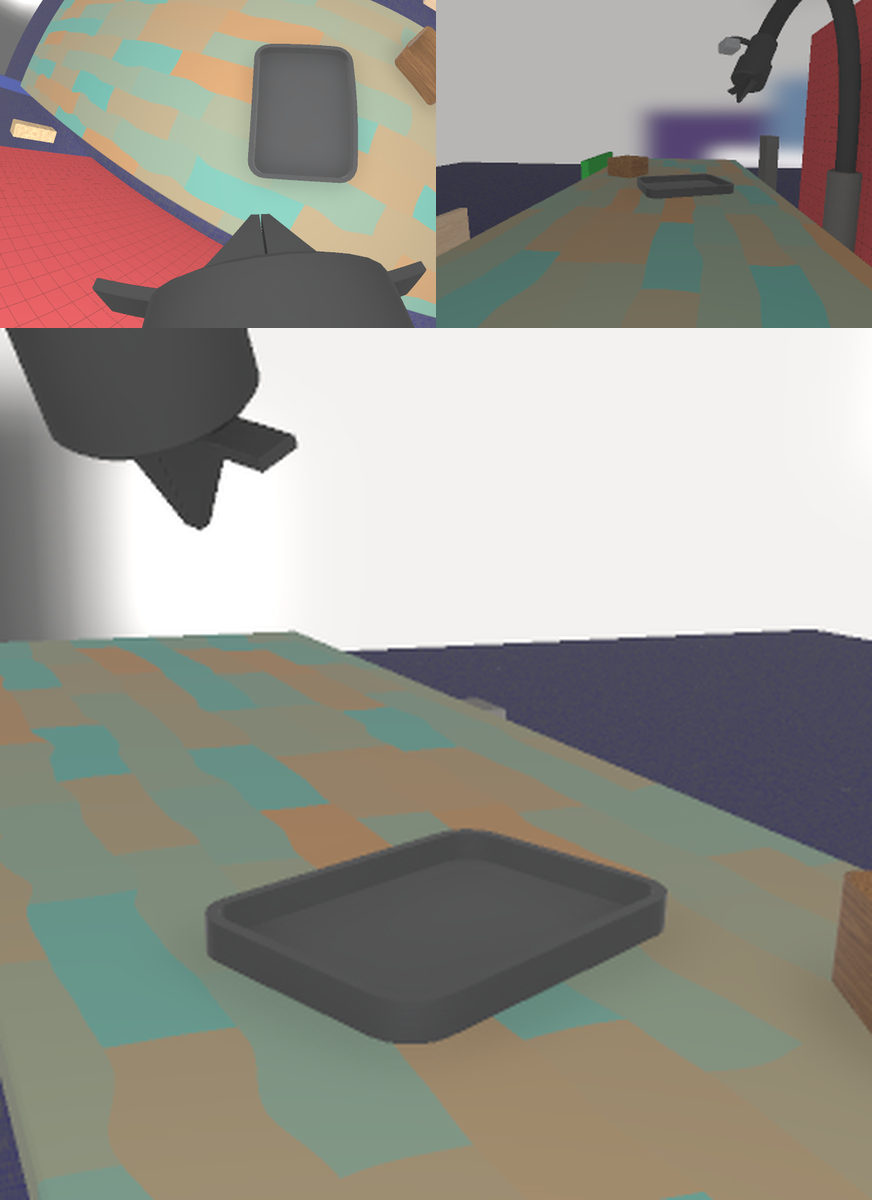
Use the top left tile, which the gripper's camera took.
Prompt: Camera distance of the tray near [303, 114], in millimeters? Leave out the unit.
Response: 304

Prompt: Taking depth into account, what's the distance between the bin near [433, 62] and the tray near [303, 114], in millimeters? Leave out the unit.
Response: 291

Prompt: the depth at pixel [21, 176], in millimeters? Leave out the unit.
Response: 609

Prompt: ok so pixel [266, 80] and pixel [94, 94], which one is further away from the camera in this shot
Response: pixel [94, 94]

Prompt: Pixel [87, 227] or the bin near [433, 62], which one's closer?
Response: bin near [433, 62]

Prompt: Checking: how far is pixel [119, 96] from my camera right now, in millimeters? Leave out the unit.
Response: 421

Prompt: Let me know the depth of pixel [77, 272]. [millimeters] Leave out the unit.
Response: 412

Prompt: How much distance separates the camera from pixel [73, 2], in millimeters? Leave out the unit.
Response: 578

